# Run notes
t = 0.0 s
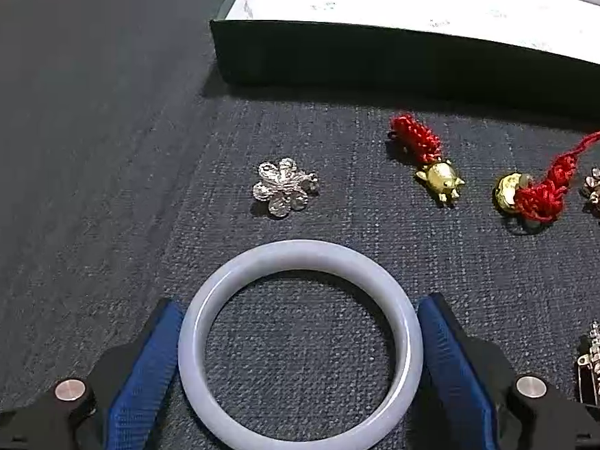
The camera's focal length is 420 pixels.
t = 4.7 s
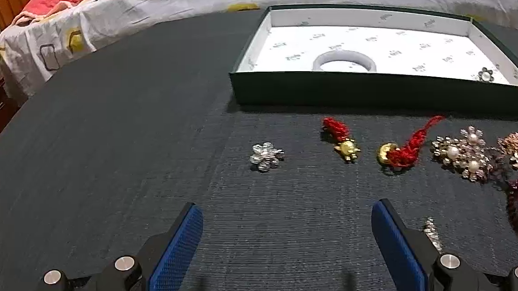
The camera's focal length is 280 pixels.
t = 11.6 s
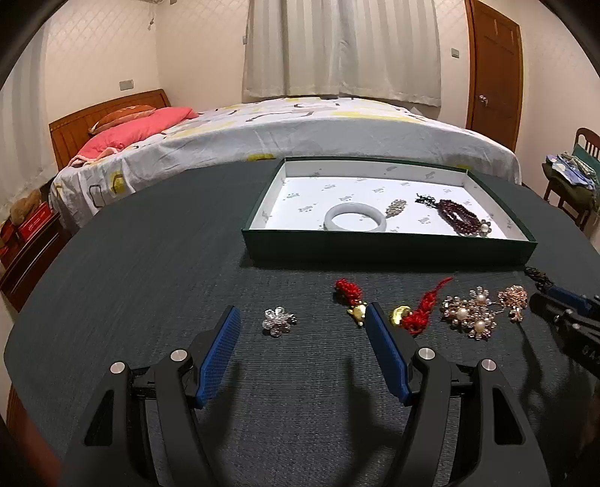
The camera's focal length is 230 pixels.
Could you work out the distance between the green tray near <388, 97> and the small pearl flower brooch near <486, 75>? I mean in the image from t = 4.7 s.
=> 14.6 cm
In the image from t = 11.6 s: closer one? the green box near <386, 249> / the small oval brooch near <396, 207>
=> the green box
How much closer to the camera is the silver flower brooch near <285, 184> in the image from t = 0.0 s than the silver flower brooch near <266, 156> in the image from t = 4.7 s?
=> 4.9 cm
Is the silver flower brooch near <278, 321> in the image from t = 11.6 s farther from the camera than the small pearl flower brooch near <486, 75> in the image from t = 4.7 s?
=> no
